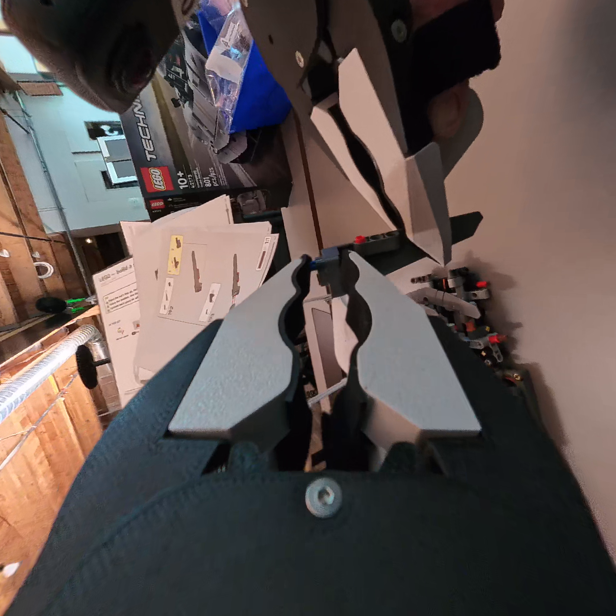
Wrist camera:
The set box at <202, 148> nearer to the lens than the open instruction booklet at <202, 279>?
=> no
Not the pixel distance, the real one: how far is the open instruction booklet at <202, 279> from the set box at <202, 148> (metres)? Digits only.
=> 0.255
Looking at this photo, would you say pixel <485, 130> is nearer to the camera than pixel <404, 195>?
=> no
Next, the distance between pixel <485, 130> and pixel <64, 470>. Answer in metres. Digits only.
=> 6.902
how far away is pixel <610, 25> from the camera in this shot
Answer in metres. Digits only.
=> 0.145
